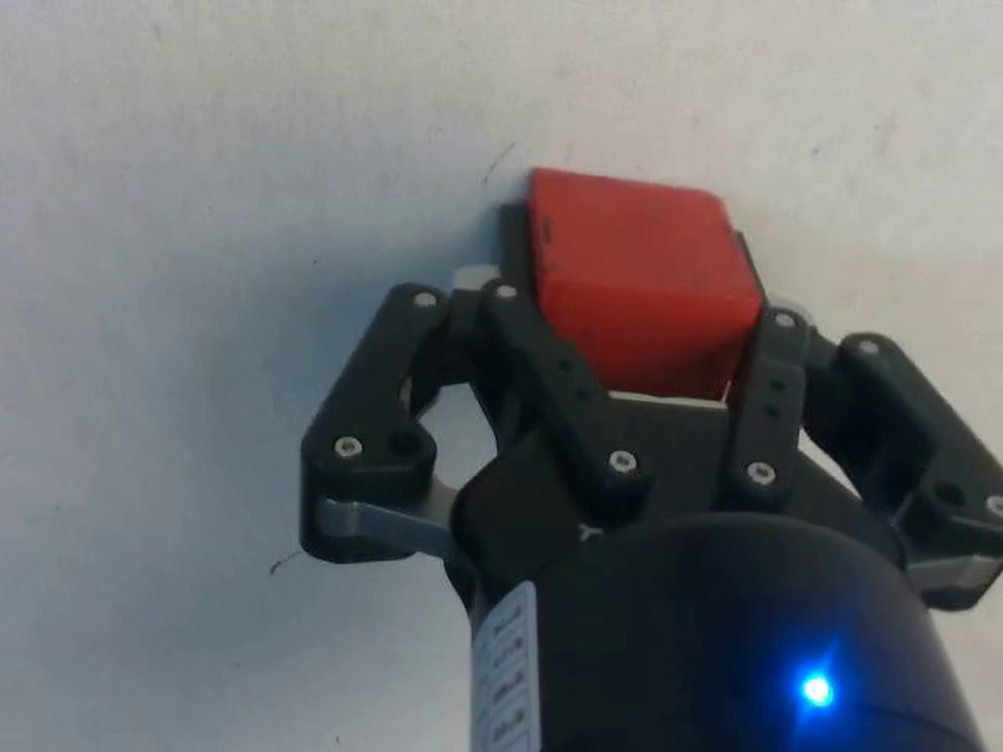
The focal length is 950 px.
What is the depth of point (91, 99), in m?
0.225
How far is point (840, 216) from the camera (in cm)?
26.0
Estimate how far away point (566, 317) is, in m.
0.203
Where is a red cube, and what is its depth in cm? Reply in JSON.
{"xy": [637, 282], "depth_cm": 20.1}
